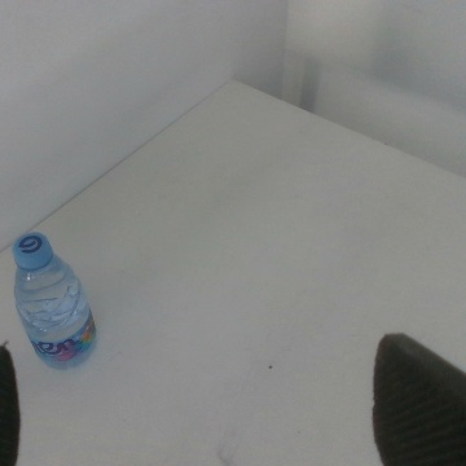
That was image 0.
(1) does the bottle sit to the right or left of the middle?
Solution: left
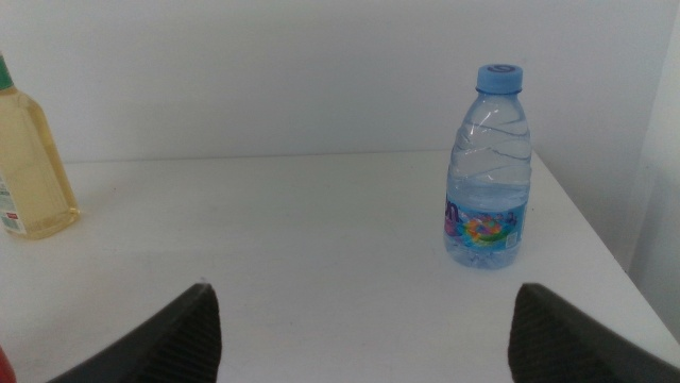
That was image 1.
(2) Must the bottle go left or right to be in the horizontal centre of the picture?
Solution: left
